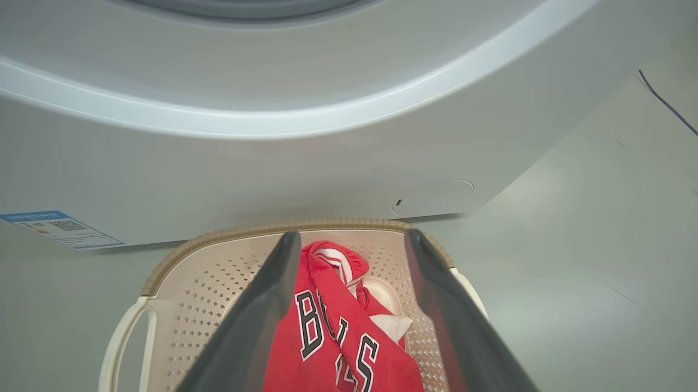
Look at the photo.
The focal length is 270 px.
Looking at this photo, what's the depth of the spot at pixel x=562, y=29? 12.2 centimeters
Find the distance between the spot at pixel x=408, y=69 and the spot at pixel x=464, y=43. 3.0 centimeters
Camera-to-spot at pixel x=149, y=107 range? 14.4 centimeters
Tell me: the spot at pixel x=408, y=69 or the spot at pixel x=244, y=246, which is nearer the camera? the spot at pixel x=408, y=69
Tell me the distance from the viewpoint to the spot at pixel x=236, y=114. 15.7 centimeters
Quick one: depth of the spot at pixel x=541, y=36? 12.6 centimeters
